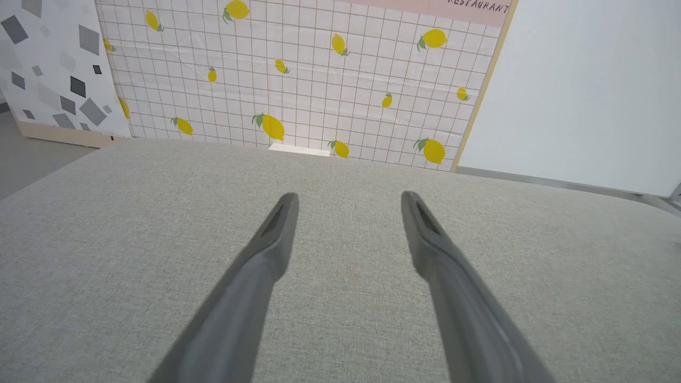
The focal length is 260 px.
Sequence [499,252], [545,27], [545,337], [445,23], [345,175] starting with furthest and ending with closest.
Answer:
[545,27], [445,23], [345,175], [499,252], [545,337]

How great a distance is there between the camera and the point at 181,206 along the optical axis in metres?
0.28

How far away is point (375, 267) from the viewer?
23.9cm

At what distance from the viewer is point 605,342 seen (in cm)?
19.9

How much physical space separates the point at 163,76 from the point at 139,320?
2.922 ft

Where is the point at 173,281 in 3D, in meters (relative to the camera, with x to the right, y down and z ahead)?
(-0.133, 0.080, 0.209)

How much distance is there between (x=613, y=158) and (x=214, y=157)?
1.44m

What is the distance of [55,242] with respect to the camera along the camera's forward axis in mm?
229

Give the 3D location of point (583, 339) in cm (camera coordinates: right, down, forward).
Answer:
(19.7, 12.7, 20.0)

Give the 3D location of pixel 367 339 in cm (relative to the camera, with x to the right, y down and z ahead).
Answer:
(2.0, 11.3, 18.6)

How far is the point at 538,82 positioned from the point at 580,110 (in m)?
0.21

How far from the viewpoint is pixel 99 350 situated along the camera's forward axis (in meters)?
0.16

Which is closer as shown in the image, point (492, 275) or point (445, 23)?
point (492, 275)

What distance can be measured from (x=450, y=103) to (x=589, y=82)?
0.55 meters

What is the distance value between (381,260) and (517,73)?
3.196 feet

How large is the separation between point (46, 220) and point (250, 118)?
0.68 meters

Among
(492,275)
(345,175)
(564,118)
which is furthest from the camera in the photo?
(564,118)

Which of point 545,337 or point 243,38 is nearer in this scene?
point 545,337

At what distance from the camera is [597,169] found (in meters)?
1.04

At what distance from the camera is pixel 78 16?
0.75m

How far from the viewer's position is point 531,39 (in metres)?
0.83

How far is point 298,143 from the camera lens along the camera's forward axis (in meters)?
0.92

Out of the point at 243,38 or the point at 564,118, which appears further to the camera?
the point at 564,118
